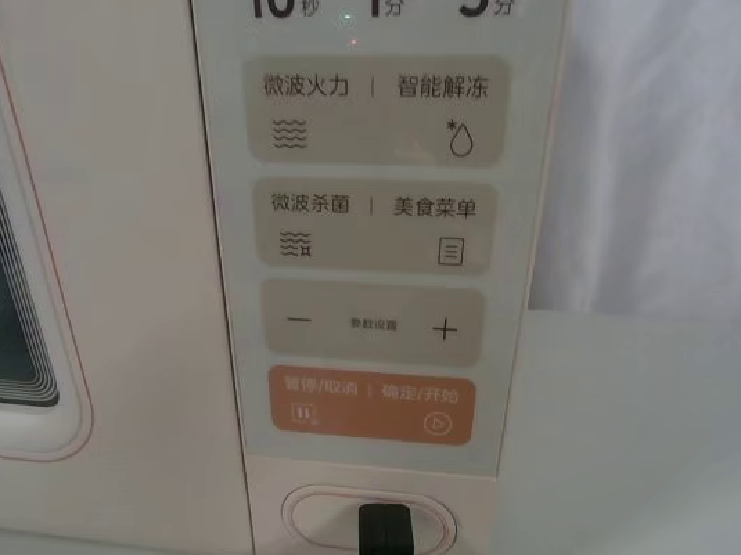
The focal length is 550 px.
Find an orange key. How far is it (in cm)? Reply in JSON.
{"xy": [371, 404], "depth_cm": 15.8}
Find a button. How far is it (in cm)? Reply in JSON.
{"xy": [316, 518], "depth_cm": 18.3}
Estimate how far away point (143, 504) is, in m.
0.19
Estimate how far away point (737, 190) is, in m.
0.44
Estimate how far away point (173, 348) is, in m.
0.16
